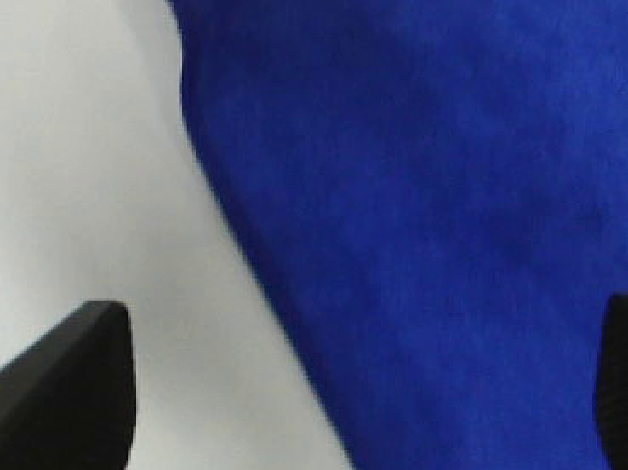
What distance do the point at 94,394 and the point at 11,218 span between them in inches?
5.32

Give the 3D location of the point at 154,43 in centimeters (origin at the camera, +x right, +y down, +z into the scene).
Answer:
(-4.4, -5.3, 23.1)

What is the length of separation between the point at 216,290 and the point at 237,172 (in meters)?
0.03

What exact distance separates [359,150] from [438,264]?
3.8 centimetres

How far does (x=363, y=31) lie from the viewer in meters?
0.23

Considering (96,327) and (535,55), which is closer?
(96,327)

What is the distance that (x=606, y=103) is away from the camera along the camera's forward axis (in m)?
0.23

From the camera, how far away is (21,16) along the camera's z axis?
9.08 inches

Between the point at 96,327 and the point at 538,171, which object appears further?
the point at 538,171

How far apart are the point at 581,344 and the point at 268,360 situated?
8.3cm

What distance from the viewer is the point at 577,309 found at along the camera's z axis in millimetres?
227

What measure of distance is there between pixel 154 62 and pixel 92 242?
0.168 feet

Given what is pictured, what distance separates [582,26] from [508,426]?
112mm

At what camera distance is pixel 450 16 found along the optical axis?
0.756ft

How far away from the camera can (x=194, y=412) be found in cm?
22.8

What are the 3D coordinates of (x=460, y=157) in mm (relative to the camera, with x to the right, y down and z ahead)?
(40, -21, 229)

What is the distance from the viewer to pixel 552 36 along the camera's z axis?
0.23 m

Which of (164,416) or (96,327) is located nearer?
(96,327)

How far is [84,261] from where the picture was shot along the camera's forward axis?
0.23 metres

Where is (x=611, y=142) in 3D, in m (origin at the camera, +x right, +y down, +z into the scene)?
(0.083, -0.026, 0.229)

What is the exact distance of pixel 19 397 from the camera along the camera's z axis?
0.09 meters
